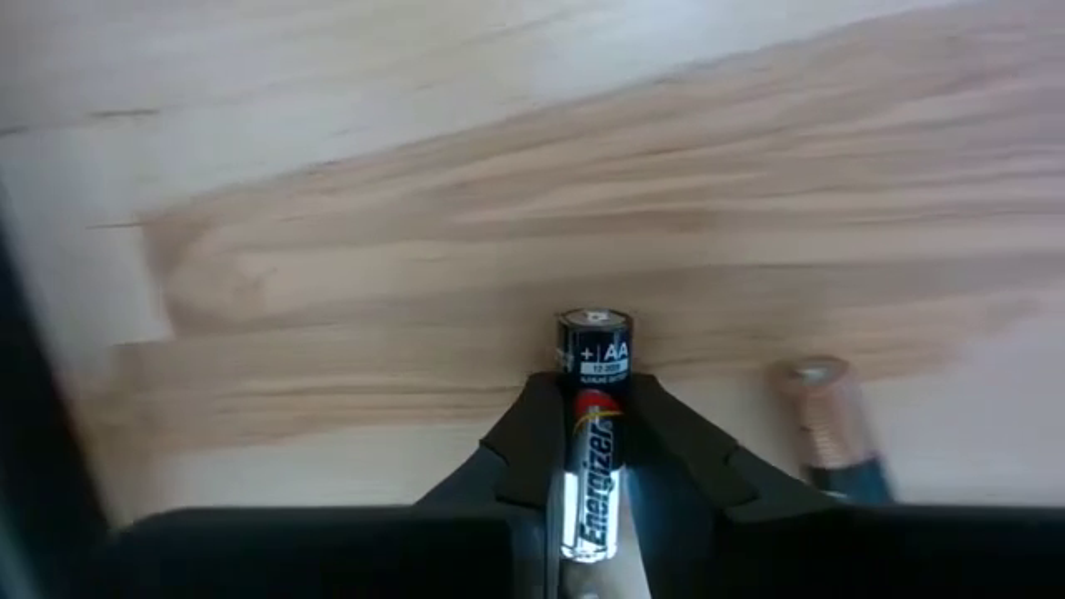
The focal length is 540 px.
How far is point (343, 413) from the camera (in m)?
0.13
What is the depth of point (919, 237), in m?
0.09
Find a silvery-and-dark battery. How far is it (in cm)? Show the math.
Location: (593, 330)
Opposite edges: (594, 310), (594, 561)
Apparent span = 561 - 310 = 251 px
Real span ≈ 4.7 cm
Depth = focal length × real span / apparent span = 540 × 4.7 / 251 = 10.1 cm
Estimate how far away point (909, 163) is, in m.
0.08
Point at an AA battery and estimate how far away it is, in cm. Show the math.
Location: (811, 381)
Opposite edges: (797, 447), (864, 420)
Apparent span = √((864 - 797)² + (447 - 420)²) = 72 px
Real span ≈ 1.2 cm
Depth = focal length × real span / apparent span = 540 × 1.2 / 72 = 9.0 cm
